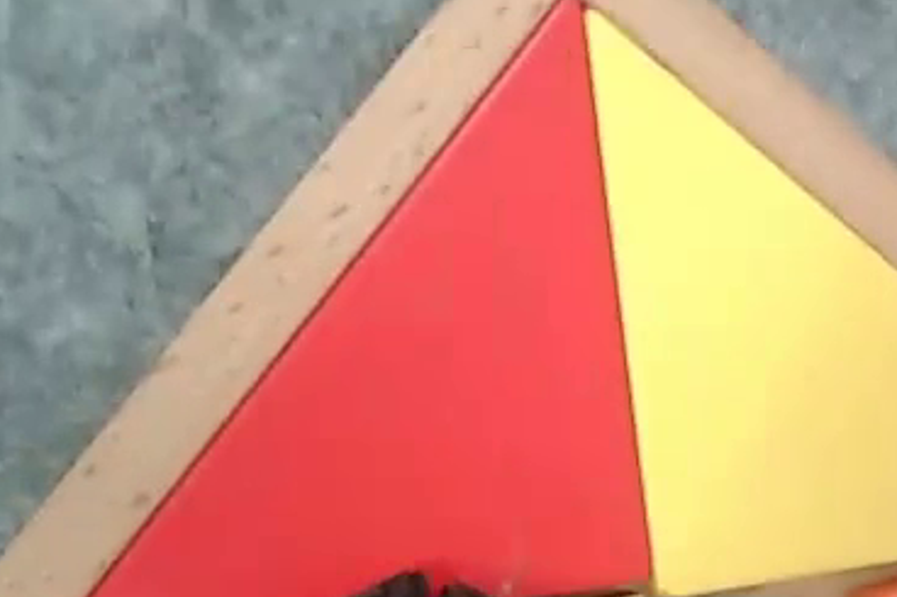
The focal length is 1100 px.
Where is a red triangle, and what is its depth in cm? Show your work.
Pixel: (439, 427)
Edge pixels: (303, 328), (626, 584)
Size in the image = sqrt((626 - 303)^2 + (584 - 328)^2) = 412 px
Actual size: about 4.9 cm
Distance from the camera = focal length * actual size / size in the image = 1100 * 4.9 / 412 = 13.1 cm
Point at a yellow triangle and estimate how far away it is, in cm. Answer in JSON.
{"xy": [829, 427], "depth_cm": 13.8}
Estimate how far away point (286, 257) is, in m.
0.129
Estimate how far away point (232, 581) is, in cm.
12.7
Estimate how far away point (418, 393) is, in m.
0.130
